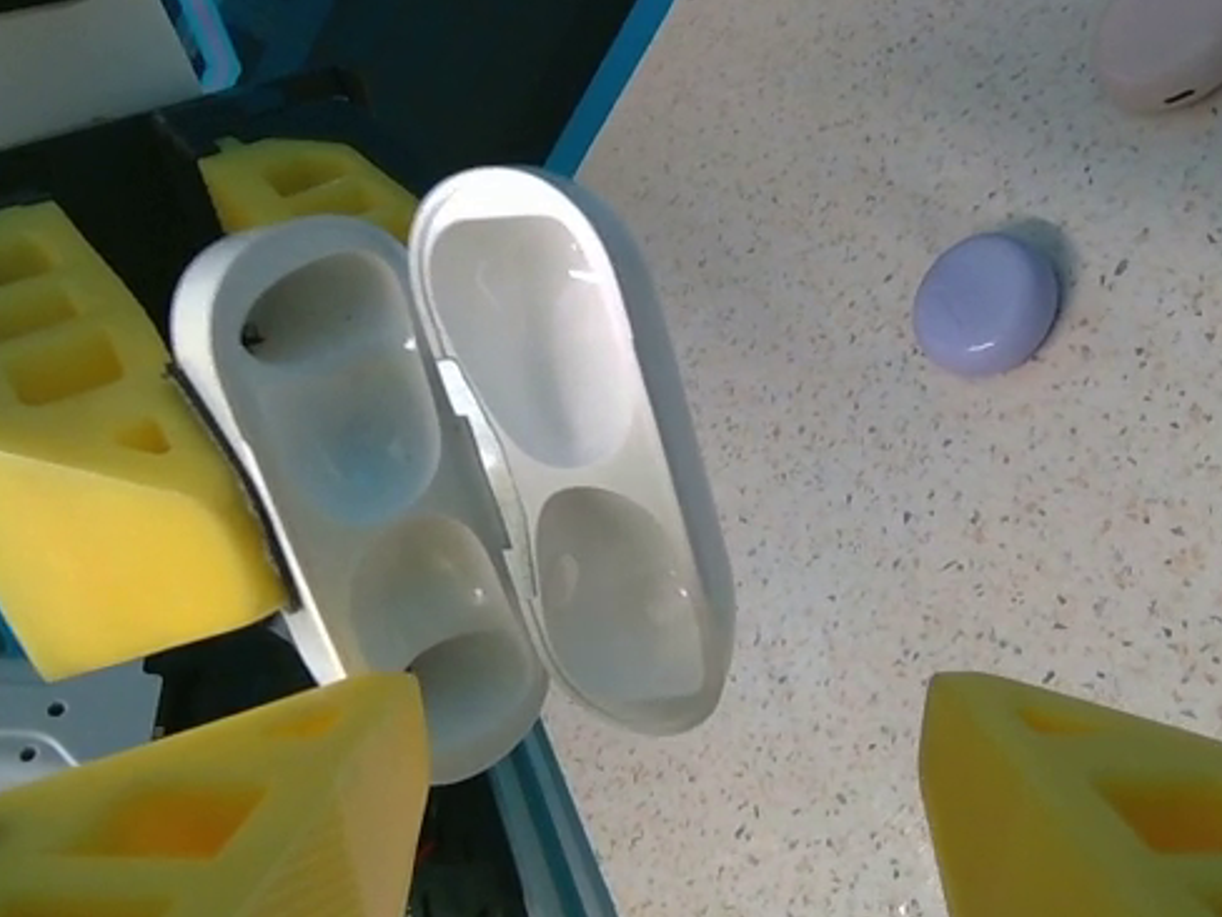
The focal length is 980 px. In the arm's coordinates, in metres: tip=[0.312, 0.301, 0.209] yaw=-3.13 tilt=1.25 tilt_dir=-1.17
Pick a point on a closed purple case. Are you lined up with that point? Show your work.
Closed purple case: at (985, 304)
Going straight down, the gripper lands at: (679, 722)
Offset right in the picture ≈ -0.047 m, ignoring height (the point only appears right of the landing spot because of the viewpoint)
Offset up in the picture ≈ 0.167 m
Picture right, in the arm's axes = (cos(yaw), sin(yaw)) = (cos(-3.13), sin(-3.13)) = (-1.000, -0.012)
Picture up, in the arm's axes = (-sin(yaw), cos(yaw)) = (0.012, -1.000)
Move = offset right × picture right + offset up × picture up = -0.047 × (-1.000, -0.012) + 0.167 × (0.012, -1.000) = (0.049, -0.166) m
Target = tip + move = (0.312, 0.301) + (0.049, -0.166) = (0.361, 0.135) m
Length of the move = √(0.049² + (-0.166)²) = 0.173 m
Lined up (within 0.02 m)? 0.173 ≥ 0.02, so no
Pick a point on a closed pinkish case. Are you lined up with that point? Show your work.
Closed pinkish case: at (1180, 31)
Going straight down, the gripper lands at: (679, 722)
Offset right in the picture ≈ 0.035 m
Offset up in the picture ≈ 0.222 m
Picture right, in the arm's axes = (cos(yaw), sin(yaw)) = (cos(-3.13), sin(-3.13)) = (-1.000, -0.012)
Picture up, in the arm's axes = (-sin(yaw), cos(yaw)) = (0.012, -1.000)
Move = offset right × picture right + offset up × picture up = 0.035 × (-1.000, -0.012) + 0.222 × (0.012, -1.000) = (-0.032, -0.222) m
Target = tip + move = (0.312, 0.301) + (-0.032, -0.222) = (0.280, 0.079) m
Length of the move = √((-0.032)² + (-0.222)²) = 0.224 m
Lined up (within 0.02 m)? 0.224 ≥ 0.02, so no
